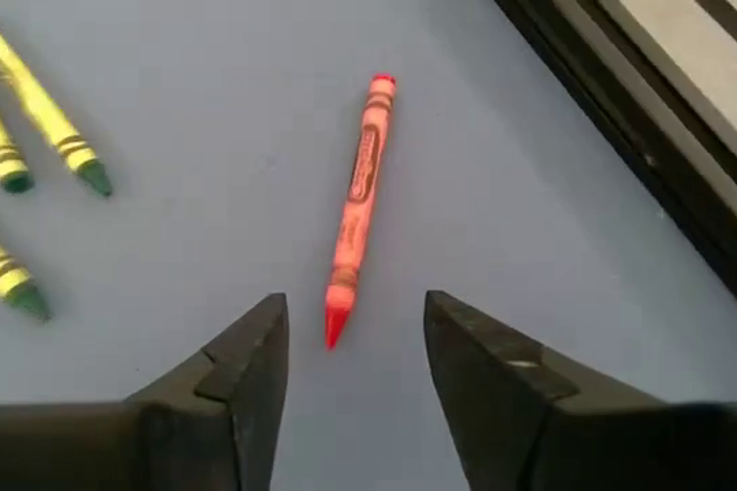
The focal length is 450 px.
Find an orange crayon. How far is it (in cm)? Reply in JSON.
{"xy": [382, 89], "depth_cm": 14.9}
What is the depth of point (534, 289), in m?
0.137
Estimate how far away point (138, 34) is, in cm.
16.2
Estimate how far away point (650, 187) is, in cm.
14.5
